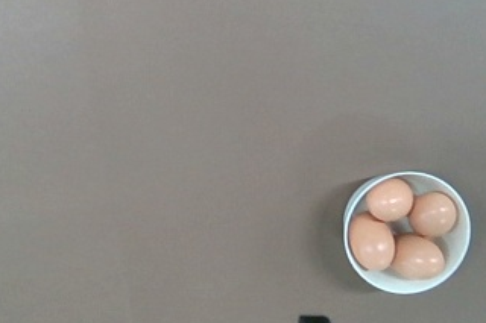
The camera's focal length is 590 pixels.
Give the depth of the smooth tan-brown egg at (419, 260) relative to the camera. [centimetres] 54.5 cm
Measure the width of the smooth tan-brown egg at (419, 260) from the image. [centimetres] 4.4 cm
